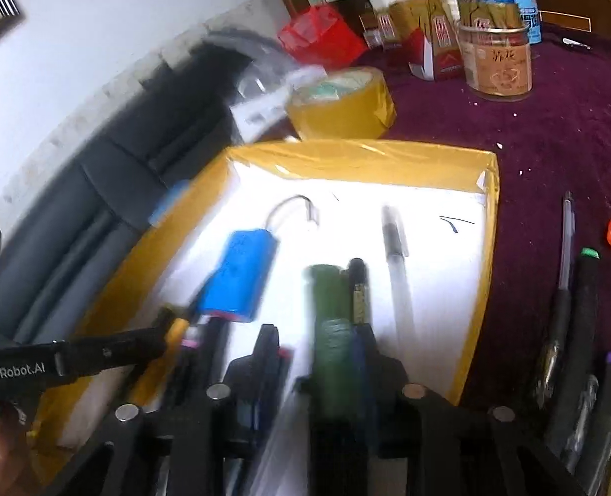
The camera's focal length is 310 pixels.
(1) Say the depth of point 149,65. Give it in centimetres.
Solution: That's 105.1 centimetres.
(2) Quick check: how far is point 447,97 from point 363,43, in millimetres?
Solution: Just about 853 millimetres.
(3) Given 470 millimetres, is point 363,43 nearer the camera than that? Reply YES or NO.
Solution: NO
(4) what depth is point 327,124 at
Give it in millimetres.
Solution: The depth is 271 millimetres.
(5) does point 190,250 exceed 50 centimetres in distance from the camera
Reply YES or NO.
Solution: NO
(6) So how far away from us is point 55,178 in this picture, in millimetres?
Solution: 823 millimetres.
